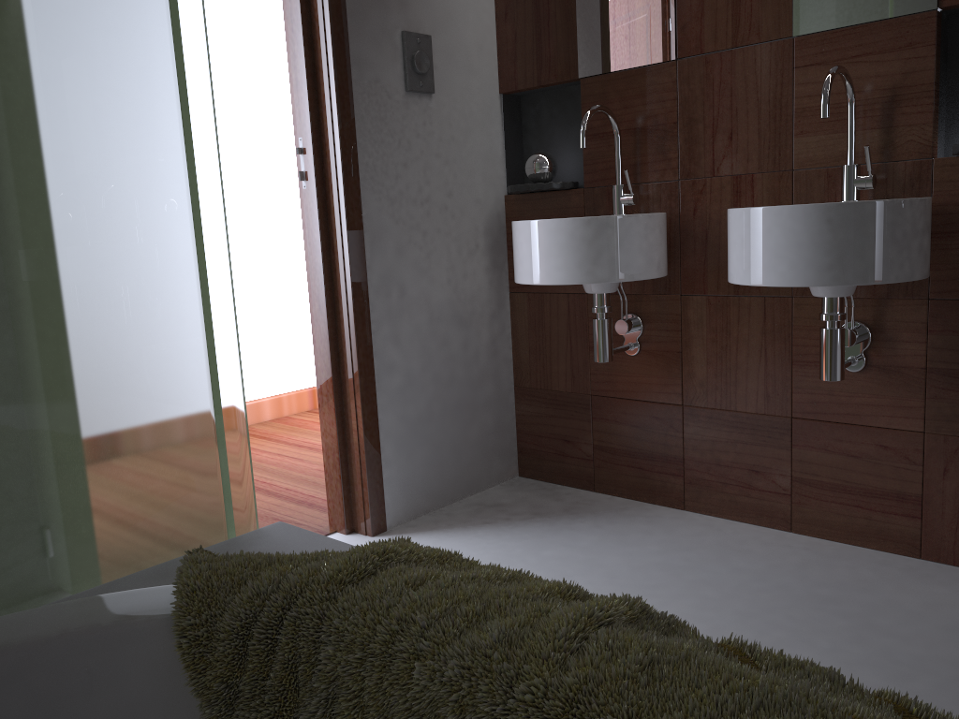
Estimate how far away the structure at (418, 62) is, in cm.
237.8
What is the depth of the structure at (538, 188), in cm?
259.9
